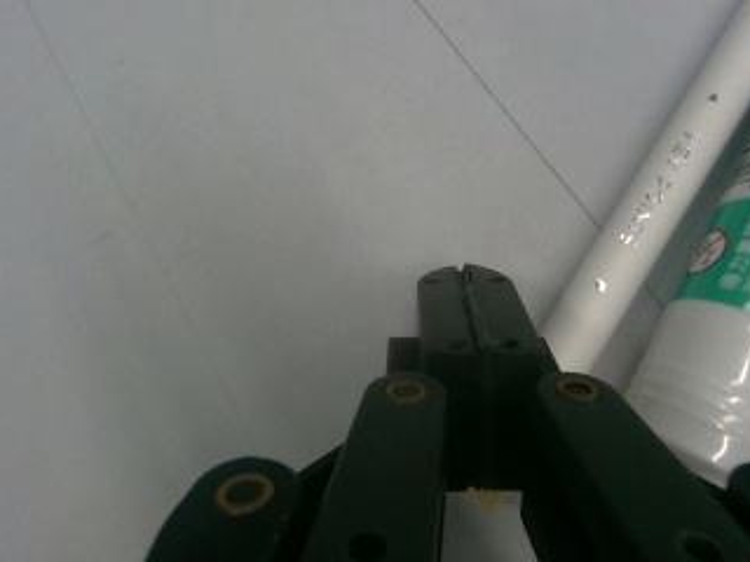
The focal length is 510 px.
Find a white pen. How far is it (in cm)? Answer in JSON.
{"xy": [610, 277], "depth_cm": 11.3}
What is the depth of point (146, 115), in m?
0.14
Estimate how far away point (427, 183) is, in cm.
12.4
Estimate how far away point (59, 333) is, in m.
0.13
